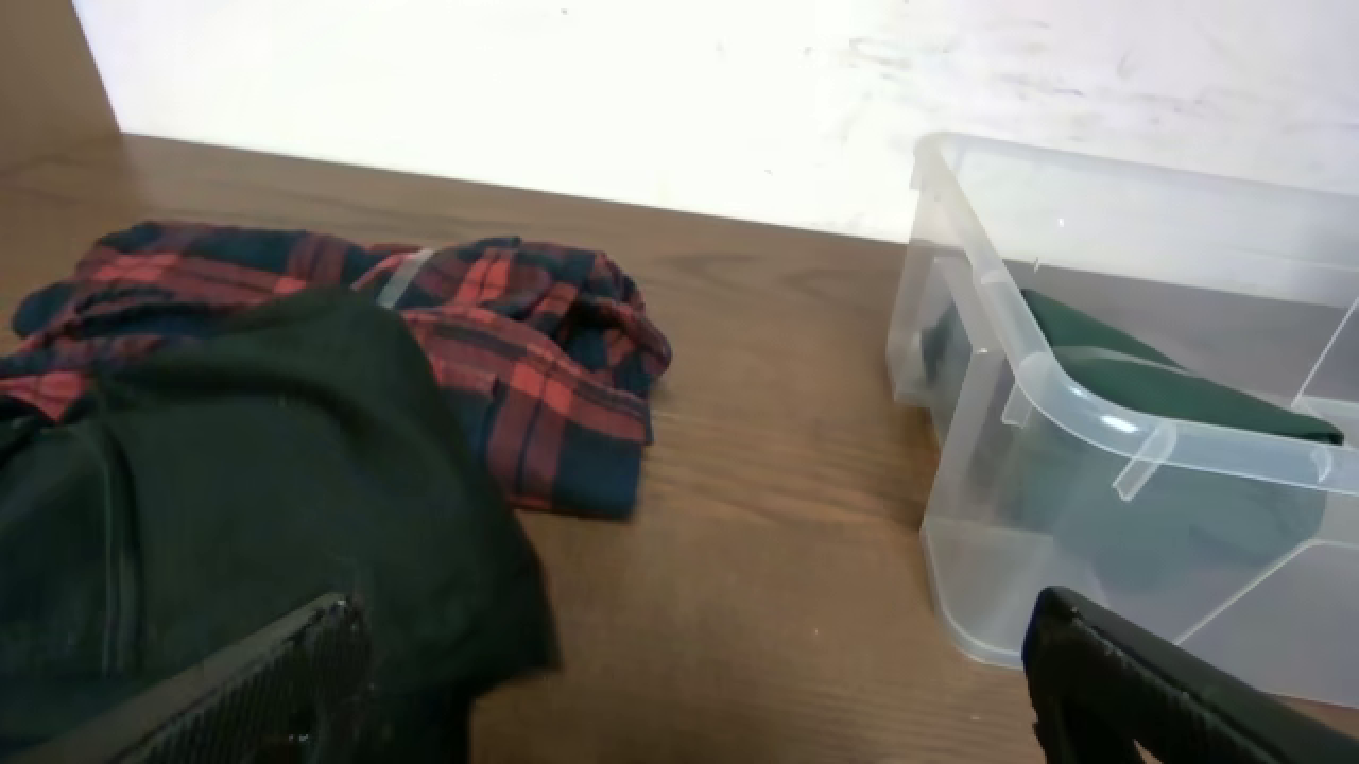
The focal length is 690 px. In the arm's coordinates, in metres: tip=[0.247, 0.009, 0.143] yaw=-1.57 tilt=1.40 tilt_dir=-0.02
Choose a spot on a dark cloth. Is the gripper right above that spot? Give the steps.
Dark cloth: pixel (540, 340)
Where the gripper would land: below the image
Gap right in the image ~ -0.054 m
Gap up in the image ~ 0.206 m
Image right, in the arm's axes = (cos(yaw), sin(yaw)) = (cos(-1.57), sin(-1.57)) = (0.001, -1.000)
Image up, in the arm's axes = (-sin(yaw), cos(yaw)) = (1.000, 0.001)
Move = gap right * image right + gap up * image up = -0.054 * (0.001, -1.000) + 0.206 * (1.000, 0.001) = (0.206, 0.054) m
New position = tip + move = (0.247, 0.009) + (0.206, 0.054) = (0.453, 0.063) m
Length of the move = sqrt(0.206**2 + 0.054**2) = 0.213 m
Lined up (within 0.02 m)? 0.213 >= 0.02, so no
